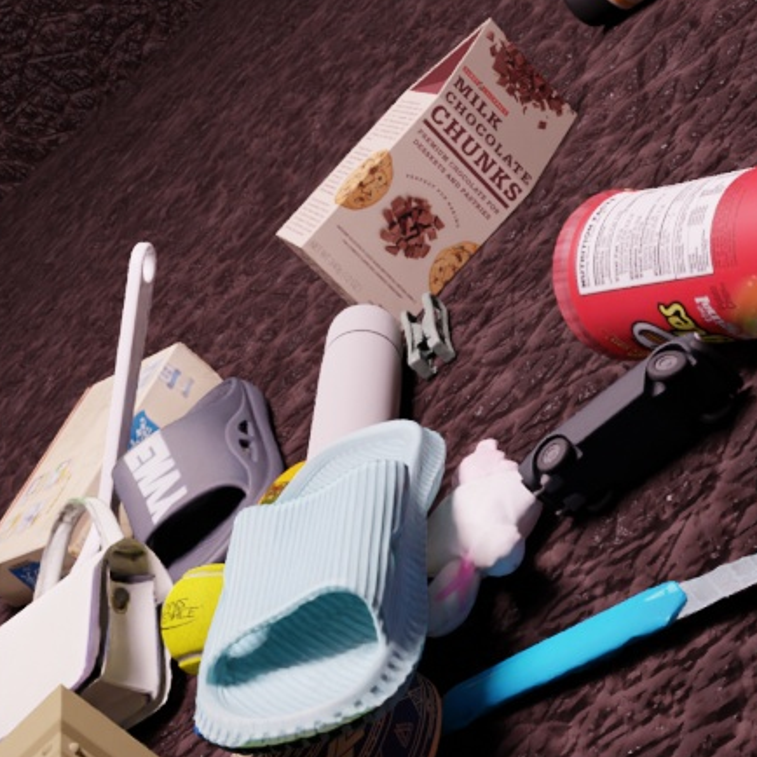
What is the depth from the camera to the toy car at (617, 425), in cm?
75.1
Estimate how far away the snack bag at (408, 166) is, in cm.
111.5
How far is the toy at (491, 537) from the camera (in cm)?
79.8
